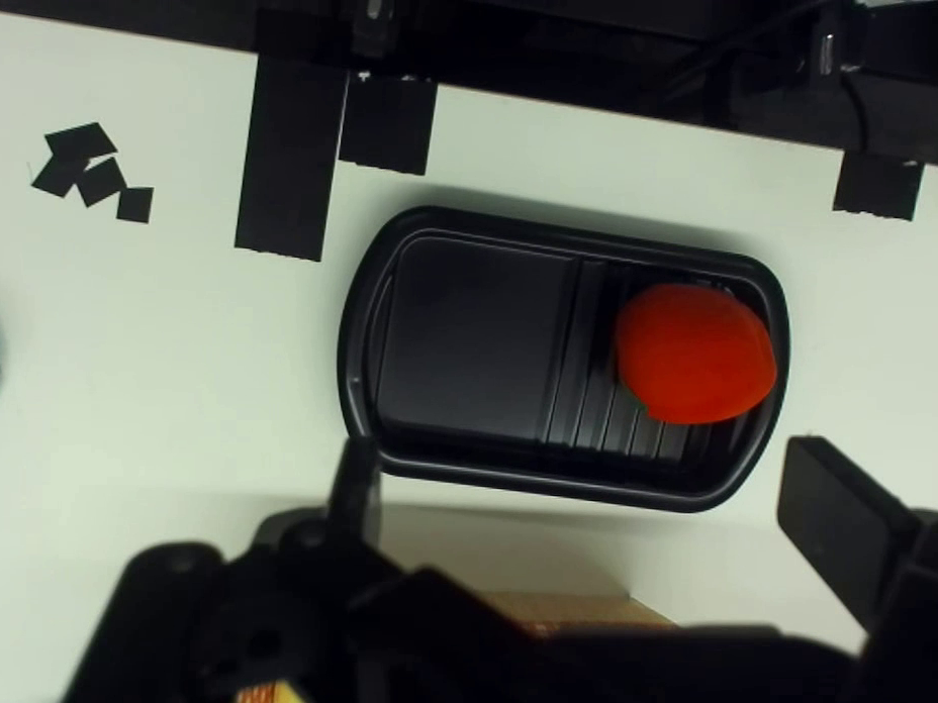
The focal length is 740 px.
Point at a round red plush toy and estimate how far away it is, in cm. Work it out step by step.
Pixel: (693, 344)
Edges: (617, 354), (773, 354)
Apparent size = 773 - 617 = 156 px
Real size ≈ 7.9 cm
Distance = focal length * real size / apparent size = 740 * 7.9 / 156 = 37.5 cm
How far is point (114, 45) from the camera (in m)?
0.408
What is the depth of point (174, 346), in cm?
44.5
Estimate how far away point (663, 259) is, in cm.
41.7
